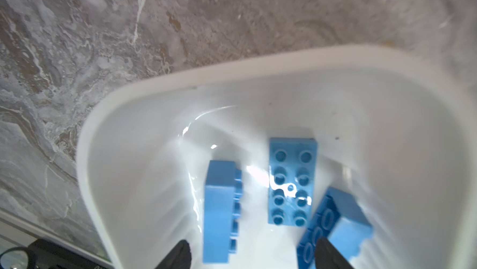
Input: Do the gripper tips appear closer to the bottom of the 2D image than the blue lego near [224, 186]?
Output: Yes
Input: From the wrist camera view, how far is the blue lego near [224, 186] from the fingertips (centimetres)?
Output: Around 3.4 centimetres
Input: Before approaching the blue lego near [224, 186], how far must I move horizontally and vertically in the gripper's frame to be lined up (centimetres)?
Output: 1.5 centimetres to the left, then 2.2 centimetres up
